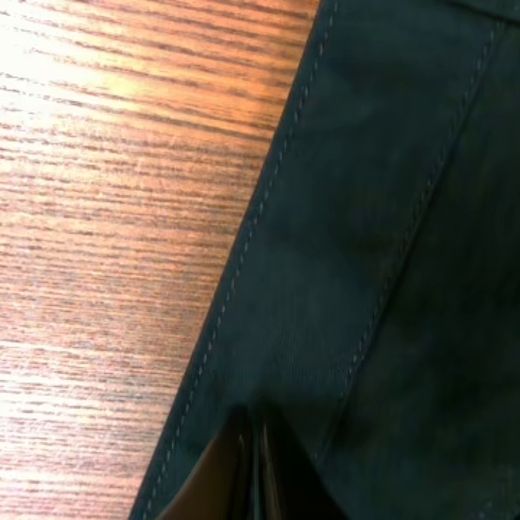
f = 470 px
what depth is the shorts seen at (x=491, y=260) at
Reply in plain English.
11.1cm, roughly.
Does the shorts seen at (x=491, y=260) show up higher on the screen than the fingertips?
Yes.
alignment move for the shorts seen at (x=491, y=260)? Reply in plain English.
You'd go 5.6cm right and 2.3cm up.
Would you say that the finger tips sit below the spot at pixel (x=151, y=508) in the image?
No.
